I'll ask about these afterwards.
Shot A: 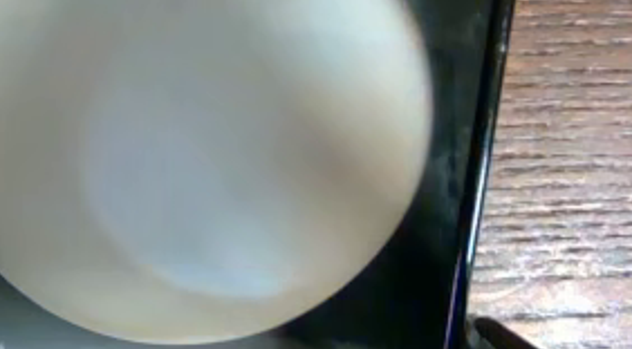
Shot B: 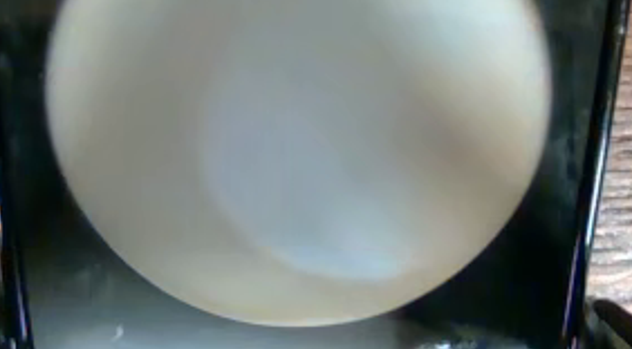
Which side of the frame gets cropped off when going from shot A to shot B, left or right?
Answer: right
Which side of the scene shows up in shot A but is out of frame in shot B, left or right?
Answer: right
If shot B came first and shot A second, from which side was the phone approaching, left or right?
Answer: right
